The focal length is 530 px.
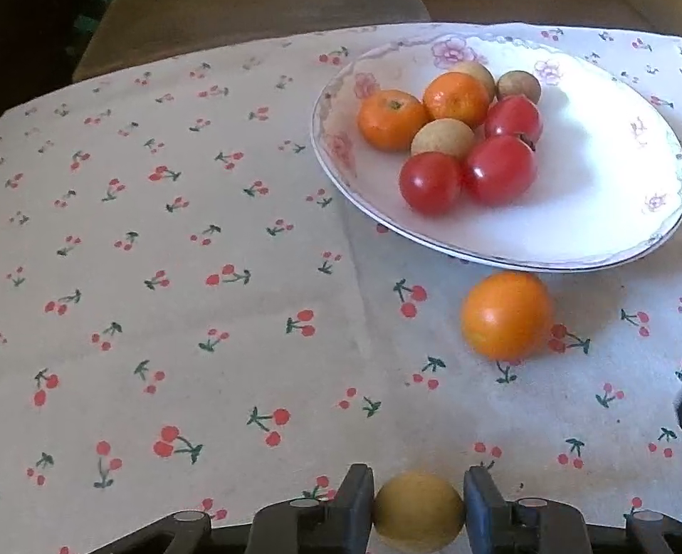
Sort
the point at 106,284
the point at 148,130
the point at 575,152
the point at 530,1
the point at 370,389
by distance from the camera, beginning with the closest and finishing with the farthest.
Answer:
the point at 370,389 → the point at 106,284 → the point at 575,152 → the point at 148,130 → the point at 530,1

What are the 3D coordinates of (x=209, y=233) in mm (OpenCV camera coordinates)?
(-62, -21, 245)

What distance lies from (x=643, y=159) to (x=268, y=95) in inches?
8.61

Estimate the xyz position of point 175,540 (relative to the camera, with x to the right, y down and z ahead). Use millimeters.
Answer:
(-30, 44, 81)

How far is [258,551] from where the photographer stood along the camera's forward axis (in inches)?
3.10

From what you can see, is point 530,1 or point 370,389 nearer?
point 370,389

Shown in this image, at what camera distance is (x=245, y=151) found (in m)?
0.284

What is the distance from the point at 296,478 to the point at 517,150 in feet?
0.546

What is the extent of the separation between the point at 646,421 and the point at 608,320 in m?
0.048

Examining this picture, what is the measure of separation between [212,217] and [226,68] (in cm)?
13.9

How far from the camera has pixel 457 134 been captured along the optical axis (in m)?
0.237

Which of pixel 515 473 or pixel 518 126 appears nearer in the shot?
pixel 515 473

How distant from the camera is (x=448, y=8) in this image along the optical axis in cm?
88.2

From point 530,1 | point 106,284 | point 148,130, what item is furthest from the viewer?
point 530,1

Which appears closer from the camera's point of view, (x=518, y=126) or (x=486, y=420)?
(x=486, y=420)

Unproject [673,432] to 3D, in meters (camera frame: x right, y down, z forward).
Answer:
(0.132, 0.059, 0.176)

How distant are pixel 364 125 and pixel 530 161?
0.080 meters

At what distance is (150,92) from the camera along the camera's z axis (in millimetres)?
328

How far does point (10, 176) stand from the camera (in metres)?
0.288

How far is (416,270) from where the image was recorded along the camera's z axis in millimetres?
227

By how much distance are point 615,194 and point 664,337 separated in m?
0.079

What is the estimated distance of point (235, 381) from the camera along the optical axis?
0.652 feet

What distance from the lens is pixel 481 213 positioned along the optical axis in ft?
0.782
